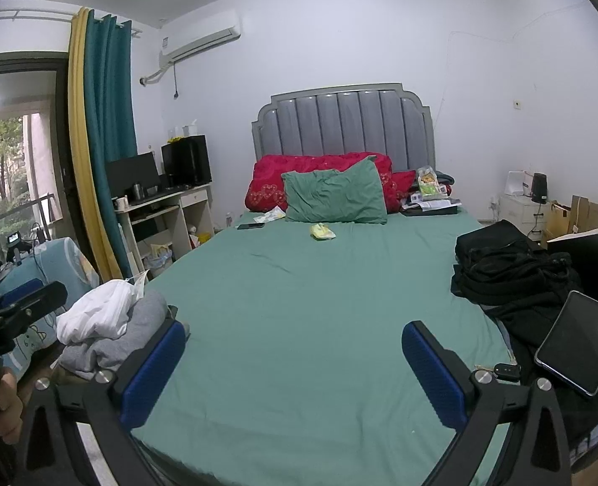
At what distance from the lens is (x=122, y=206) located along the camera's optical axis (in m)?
1.536

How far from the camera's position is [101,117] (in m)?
1.401

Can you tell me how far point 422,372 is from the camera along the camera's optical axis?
8.8 cm

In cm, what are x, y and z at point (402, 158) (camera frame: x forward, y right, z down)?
(188.8, 85.2, -69.4)

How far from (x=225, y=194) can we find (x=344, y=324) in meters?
2.033

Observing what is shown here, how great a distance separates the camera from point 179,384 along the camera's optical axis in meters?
0.473

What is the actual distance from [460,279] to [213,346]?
29.31 inches

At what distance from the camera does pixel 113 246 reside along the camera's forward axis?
4.856ft

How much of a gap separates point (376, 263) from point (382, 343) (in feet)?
1.361

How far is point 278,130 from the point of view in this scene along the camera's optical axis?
2005 mm

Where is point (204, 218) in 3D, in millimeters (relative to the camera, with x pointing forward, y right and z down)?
(2260, -880, -230)

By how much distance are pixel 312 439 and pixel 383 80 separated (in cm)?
226.1

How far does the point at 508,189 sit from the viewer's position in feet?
5.640

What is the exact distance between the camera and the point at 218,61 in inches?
74.92

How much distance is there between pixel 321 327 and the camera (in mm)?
628

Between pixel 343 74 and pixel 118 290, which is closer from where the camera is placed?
pixel 118 290

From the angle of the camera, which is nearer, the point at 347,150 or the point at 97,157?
the point at 97,157

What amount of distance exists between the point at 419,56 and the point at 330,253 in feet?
6.253

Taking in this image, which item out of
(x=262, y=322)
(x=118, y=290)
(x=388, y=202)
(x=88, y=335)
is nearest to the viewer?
(x=88, y=335)

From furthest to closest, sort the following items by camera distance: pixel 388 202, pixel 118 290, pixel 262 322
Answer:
pixel 388 202 → pixel 262 322 → pixel 118 290

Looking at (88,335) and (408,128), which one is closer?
(88,335)

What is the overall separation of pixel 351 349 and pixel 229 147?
2136 mm

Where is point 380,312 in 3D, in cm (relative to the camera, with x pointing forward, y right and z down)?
(65.0, 22.3, 18.8)
